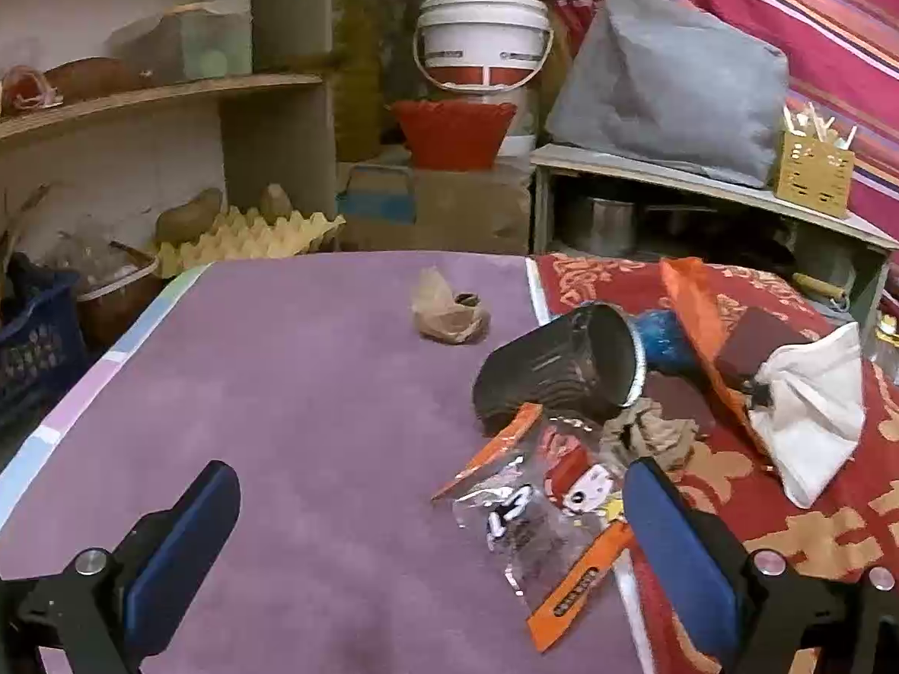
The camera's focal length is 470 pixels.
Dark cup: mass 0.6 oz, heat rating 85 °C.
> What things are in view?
In view are a dark cup, a clear plastic packet with orange ends, crumpled brown pieces, a white cloth-like item, a bucket, a red basin, a yellow egg tray, a cardboard box and shelves.
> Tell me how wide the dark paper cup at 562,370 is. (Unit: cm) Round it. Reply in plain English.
Somewhere near 5 cm.
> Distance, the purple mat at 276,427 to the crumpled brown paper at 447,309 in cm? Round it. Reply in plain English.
About 14 cm, straight-line.
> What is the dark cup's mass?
The dark cup's mass is 0.6 oz.
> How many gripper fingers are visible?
Two gripper fingers are visible.
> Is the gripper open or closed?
The gripper is open.
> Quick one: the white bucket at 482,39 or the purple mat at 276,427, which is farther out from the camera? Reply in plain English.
It's the white bucket.
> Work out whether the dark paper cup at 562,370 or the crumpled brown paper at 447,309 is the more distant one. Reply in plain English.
The crumpled brown paper is further.
